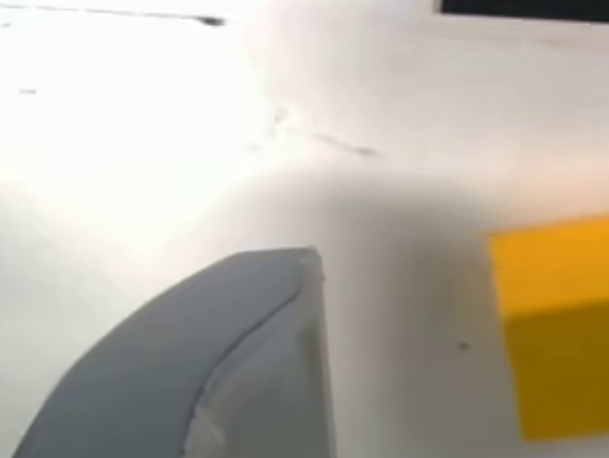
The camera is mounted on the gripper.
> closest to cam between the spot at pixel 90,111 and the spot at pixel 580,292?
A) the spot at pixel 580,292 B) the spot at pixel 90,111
A
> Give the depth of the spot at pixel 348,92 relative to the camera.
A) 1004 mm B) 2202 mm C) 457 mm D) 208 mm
D
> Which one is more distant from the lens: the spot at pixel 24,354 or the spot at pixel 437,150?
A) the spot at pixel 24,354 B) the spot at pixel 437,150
A
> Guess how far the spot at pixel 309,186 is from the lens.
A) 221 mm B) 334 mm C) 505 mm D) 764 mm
A
